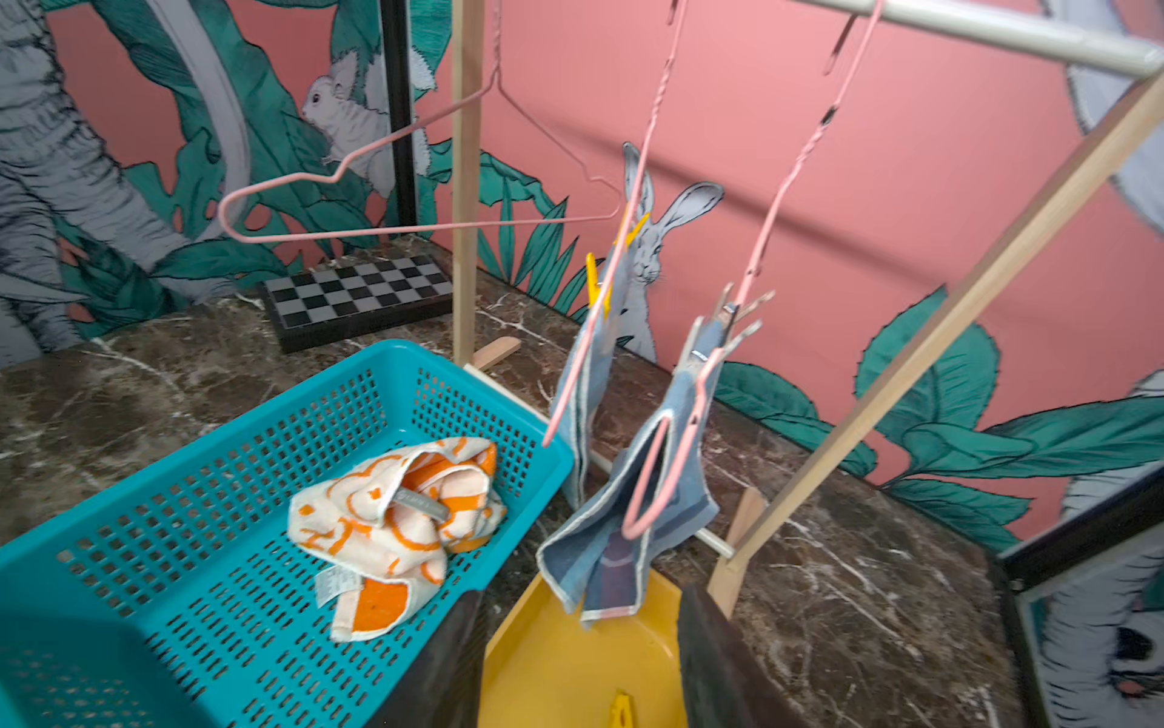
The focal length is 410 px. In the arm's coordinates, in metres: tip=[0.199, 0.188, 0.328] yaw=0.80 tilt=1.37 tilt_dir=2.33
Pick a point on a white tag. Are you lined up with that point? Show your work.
White tag: at (337, 580)
Going straight down, the gripper lands: below the picture
Gap right in the picture ≈ -0.161 m
Gap up in the picture ≈ 0.134 m
Picture right, in the arm's axes = (cos(yaw), sin(yaw)) = (cos(0.80), sin(0.80)) = (0.697, 0.717)
Picture up, in the arm's axes = (-sin(yaw), cos(yaw)) = (-0.717, 0.697)
Move = gap right · picture right + gap up · picture up = -0.161 · (0.697, 0.717) + 0.134 · (-0.717, 0.697) = (-0.208, -0.022) m
Goal = tip + move = (0.199, 0.188) + (-0.208, -0.022) = (-0.009, 0.166) m
Distance to move = √((-0.208)² + (-0.022)²) = 0.209 m
Lined up (within 0.02 m)? 0.209 ≥ 0.02, so no
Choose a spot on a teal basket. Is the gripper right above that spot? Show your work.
Teal basket: at (163, 623)
Going straight down, the gripper lands: below the picture
Gap right in the picture ≈ -0.278 m
Gap up in the picture ≈ 0.094 m
Picture right, in the arm's axes = (cos(yaw), sin(yaw)) = (cos(0.80), sin(0.80)) = (0.697, 0.717)
Picture up, in the arm's axes = (-sin(yaw), cos(yaw)) = (-0.717, 0.697)
Move = gap right · picture right + gap up · picture up = -0.278 · (0.697, 0.717) + 0.094 · (-0.717, 0.697) = (-0.261, -0.134) m
Goal = tip + move = (0.199, 0.188) + (-0.261, -0.134) = (-0.062, 0.054) m
Distance to move = √((-0.261)² + (-0.134)²) = 0.293 m
Lined up (within 0.02 m)? 0.293 ≥ 0.02, so no
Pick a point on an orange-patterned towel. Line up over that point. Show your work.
Orange-patterned towel: at (361, 524)
Going straight down, the gripper lands: below the picture
Gap right in the picture ≈ -0.153 m
Gap up in the picture ≈ 0.173 m
Picture right, in the arm's axes = (cos(yaw), sin(yaw)) = (cos(0.80), sin(0.80)) = (0.697, 0.717)
Picture up, in the arm's axes = (-sin(yaw), cos(yaw)) = (-0.717, 0.697)
Move = gap right · picture right + gap up · picture up = -0.153 · (0.697, 0.717) + 0.173 · (-0.717, 0.697) = (-0.231, 0.011) m
Goal = tip + move = (0.199, 0.188) + (-0.231, 0.011) = (-0.032, 0.199) m
Distance to move = √((-0.231)² + 0.011²) = 0.231 m
Lined up before the move (within 0.02 m)? 0.231 ≥ 0.02, so no
